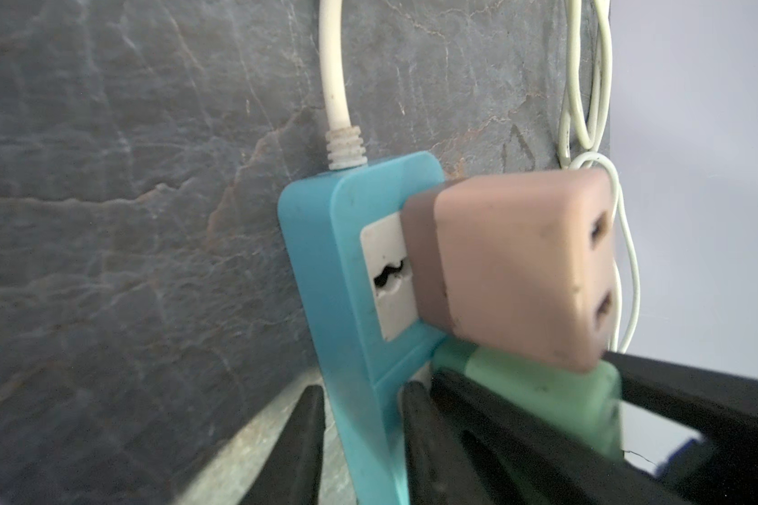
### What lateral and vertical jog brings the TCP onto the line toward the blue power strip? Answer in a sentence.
The planar move that aligns the end effector with the blue power strip is 0.4 centimeters left and 5.8 centimeters up.

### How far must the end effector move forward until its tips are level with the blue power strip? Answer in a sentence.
Moving straight along its axis, the tool tip reaches the level of the blue power strip after 1.2 centimeters.

